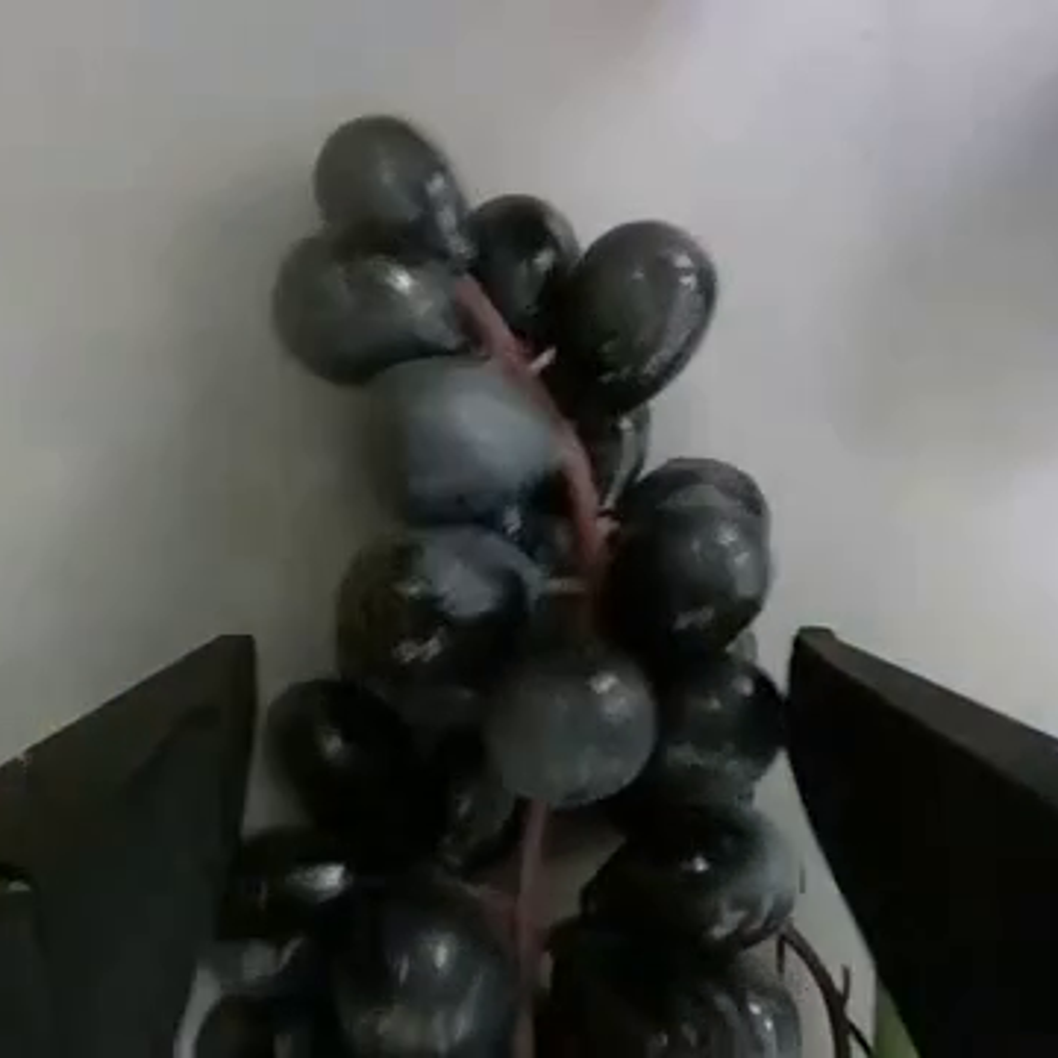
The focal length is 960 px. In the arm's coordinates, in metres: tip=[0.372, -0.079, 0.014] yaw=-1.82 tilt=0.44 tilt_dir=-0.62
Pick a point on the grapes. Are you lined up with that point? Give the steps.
Grapes: at (515, 615)
Going straight down, the gripper lands at: (542, 680)
Offset right in the picture ≈ -0.006 m
Offset up in the picture ≈ 0.008 m
Picture right, in the arm's axes = (cos(yaw), sin(yaw)) = (cos(-1.82), sin(-1.82)) = (-0.247, -0.969)
Picture up, in the arm's axes = (-sin(yaw), cos(yaw)) = (0.969, -0.247)
Move = offset right · picture right + offset up · picture up = -0.006 · (-0.247, -0.969) + 0.008 · (0.969, -0.247) = (0.009, 0.004) m
Goal = tip + move = (0.372, -0.079) + (0.009, 0.004) = (0.381, -0.075) m
Length of the move = √(0.009² + 0.004²) = 0.010 m
Lined up (within 0.02 m)? 0.010 < 0.02, so yes
